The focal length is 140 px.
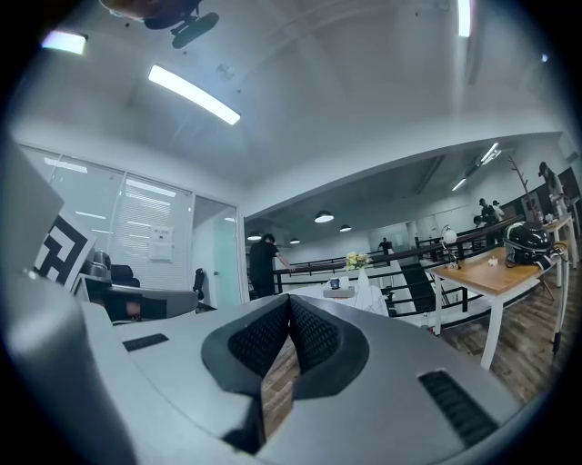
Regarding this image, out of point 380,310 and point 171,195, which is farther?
point 171,195

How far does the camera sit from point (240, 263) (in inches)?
95.23

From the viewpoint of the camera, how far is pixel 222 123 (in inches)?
66.19

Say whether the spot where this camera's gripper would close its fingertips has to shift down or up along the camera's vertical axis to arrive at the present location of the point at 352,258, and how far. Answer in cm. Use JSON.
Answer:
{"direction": "down", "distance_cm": 20.9}

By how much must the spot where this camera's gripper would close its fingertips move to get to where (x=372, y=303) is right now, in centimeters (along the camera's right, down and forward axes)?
(52.8, 41.8, 63.7)

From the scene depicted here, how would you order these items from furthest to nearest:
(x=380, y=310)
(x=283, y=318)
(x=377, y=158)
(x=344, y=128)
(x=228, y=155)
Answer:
1. (x=228, y=155)
2. (x=344, y=128)
3. (x=377, y=158)
4. (x=380, y=310)
5. (x=283, y=318)

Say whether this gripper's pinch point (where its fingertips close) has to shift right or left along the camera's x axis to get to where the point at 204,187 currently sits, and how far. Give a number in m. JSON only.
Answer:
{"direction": "left", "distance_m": 1.525}

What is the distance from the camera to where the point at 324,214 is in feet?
11.419

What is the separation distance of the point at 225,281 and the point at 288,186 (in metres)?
2.220

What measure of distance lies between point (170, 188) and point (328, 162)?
2.461m

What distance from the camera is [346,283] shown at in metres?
1.010

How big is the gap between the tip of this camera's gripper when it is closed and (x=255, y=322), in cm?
3.8

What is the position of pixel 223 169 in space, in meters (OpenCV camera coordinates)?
(-1.406, -1.269, 2.523)

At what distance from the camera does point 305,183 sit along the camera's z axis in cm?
210.9

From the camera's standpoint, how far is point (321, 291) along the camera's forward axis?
4.255 feet

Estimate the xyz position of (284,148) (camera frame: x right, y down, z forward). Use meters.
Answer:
(-0.138, -1.585, 2.402)

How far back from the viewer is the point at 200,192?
79.34 inches

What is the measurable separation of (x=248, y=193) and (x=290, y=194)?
1.126 metres

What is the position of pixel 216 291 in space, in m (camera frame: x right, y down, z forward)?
(-1.635, 1.331, 2.651)

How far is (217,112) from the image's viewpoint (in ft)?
3.892

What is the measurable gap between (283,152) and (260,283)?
2.492 metres

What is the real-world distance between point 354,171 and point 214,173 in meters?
2.447

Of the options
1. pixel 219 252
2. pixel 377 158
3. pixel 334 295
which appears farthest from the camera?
pixel 219 252

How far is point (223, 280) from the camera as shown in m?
2.569

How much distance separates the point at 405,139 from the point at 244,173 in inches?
119.52

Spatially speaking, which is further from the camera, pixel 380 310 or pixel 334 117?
pixel 334 117

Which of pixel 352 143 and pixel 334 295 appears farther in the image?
pixel 352 143
